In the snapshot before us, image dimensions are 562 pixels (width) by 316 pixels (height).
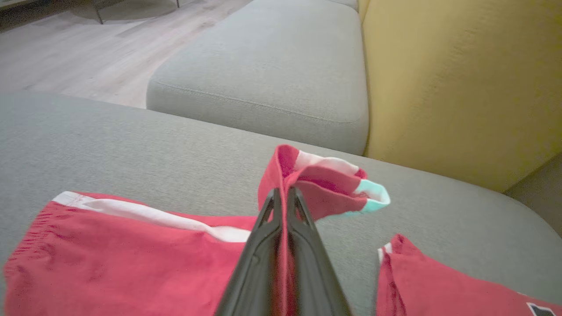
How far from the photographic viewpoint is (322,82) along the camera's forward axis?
1.671ft

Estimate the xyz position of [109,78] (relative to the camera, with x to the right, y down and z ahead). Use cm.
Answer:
(-92.2, -52.5, 112.8)

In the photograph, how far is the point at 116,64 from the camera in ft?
4.005

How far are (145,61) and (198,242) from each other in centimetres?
149.2

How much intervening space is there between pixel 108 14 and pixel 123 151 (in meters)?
2.333

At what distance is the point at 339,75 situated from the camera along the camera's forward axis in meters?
0.541

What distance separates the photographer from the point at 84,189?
0.251 m

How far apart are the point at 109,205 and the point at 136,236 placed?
47mm

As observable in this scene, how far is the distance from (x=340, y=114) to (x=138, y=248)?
16.11 inches

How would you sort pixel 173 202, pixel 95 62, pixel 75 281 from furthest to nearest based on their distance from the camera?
pixel 95 62 → pixel 173 202 → pixel 75 281

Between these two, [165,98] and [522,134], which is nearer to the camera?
[522,134]

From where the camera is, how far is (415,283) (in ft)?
0.639

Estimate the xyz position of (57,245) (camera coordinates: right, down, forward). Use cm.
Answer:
(-19.7, 6.1, 18.2)

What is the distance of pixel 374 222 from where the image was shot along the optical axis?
9.86 inches

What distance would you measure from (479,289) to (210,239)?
0.260 metres

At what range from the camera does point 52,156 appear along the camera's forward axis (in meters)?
0.283

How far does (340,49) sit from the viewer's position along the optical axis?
635 millimetres

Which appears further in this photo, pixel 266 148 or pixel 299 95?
pixel 299 95

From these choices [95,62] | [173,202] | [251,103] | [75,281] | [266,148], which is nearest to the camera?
[75,281]

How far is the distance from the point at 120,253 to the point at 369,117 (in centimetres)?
48.8

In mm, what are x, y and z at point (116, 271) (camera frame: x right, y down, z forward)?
(-142, 83, 182)

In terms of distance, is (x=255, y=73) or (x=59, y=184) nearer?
(x=59, y=184)

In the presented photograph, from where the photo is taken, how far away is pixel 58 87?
1.052 metres
